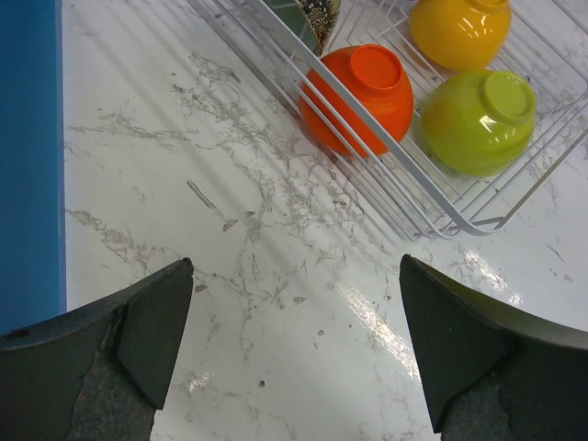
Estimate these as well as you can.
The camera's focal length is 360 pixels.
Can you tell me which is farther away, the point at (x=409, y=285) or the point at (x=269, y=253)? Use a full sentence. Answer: Seen from the camera, of the point at (x=409, y=285) and the point at (x=269, y=253) the further one is the point at (x=269, y=253).
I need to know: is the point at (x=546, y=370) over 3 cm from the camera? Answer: Yep
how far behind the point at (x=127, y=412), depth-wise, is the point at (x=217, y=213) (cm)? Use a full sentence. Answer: How much farther the point at (x=217, y=213) is than the point at (x=127, y=412) from the camera: 23.6 cm.
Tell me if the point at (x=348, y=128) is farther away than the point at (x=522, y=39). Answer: Nope
